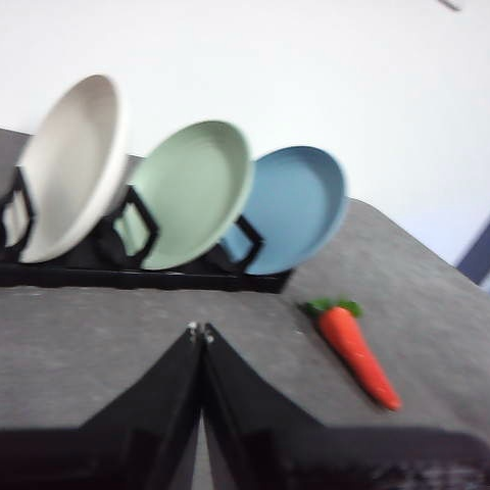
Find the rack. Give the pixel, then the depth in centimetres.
(x=123, y=274), 50.6 cm
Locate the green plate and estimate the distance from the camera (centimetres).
(x=188, y=193), 56.2 cm
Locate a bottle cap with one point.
I can't spot any bottle cap.
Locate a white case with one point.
This image doesn't seem to have a white case in it.
